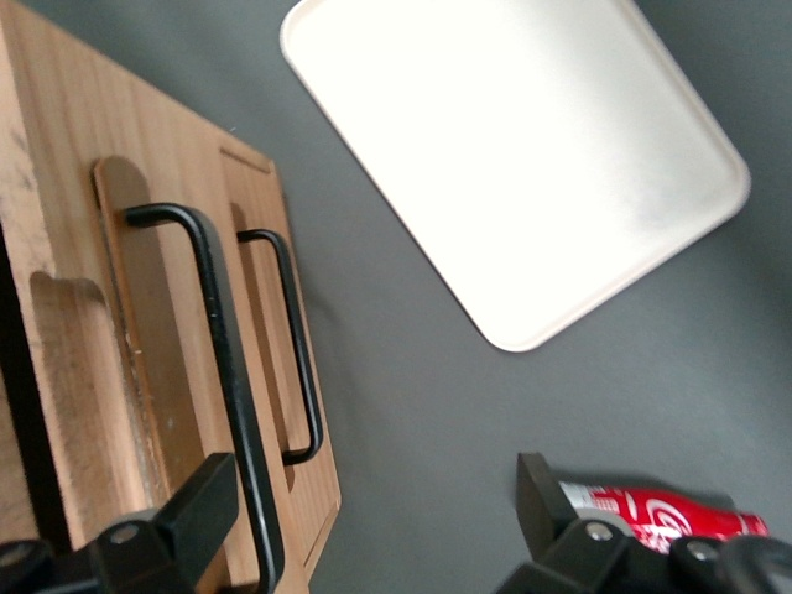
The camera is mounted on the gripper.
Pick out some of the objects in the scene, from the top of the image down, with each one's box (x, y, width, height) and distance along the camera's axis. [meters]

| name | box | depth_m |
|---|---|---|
| wooden cabinet | [0, 0, 340, 593] | 0.185 |
| white rectangular tray | [281, 0, 469, 351] | 0.438 |
| red soda can | [561, 483, 207, 70] | 0.417 |

